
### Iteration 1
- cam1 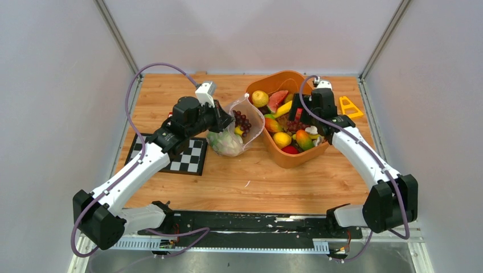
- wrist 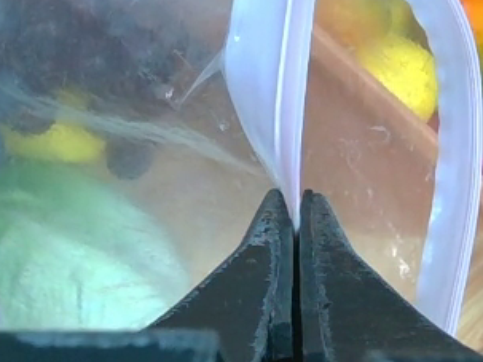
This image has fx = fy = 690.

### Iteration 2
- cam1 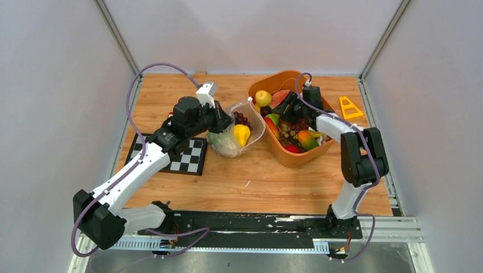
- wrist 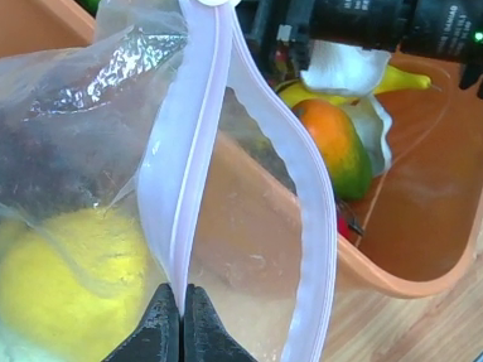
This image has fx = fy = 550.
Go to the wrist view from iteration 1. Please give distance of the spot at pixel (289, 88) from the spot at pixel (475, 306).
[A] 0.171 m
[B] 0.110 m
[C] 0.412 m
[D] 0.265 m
C
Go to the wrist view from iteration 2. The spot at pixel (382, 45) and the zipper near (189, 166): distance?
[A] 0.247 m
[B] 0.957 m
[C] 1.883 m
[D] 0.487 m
A
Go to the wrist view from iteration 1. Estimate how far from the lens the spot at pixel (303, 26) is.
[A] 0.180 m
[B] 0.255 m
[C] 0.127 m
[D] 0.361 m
C
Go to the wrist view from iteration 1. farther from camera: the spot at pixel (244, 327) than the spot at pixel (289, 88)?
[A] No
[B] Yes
A
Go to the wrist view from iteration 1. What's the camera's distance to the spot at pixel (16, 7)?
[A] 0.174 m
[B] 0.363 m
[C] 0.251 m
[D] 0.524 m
A
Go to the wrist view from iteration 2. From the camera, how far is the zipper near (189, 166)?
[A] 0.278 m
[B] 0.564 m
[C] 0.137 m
C
